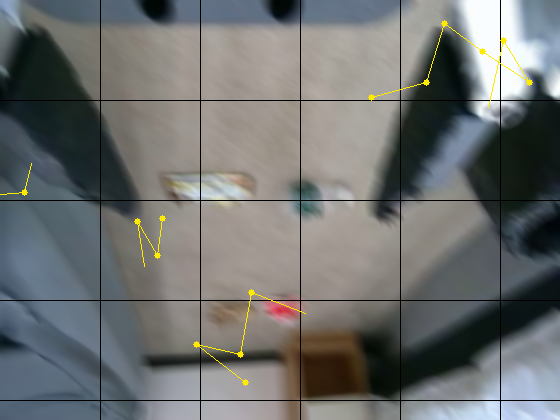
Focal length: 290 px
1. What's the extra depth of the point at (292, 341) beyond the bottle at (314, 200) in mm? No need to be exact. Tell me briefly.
Something like 917mm.
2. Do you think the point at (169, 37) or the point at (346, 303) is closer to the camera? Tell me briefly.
The point at (169, 37) is closer to the camera.
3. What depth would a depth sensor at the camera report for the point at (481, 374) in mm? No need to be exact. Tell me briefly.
I'd say 930mm.
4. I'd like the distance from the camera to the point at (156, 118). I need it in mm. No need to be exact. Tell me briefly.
It's roughly 579mm from the lens.
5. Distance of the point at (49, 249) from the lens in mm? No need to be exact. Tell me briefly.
That's 463mm.
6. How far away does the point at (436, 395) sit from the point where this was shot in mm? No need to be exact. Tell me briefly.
Around 1139mm.
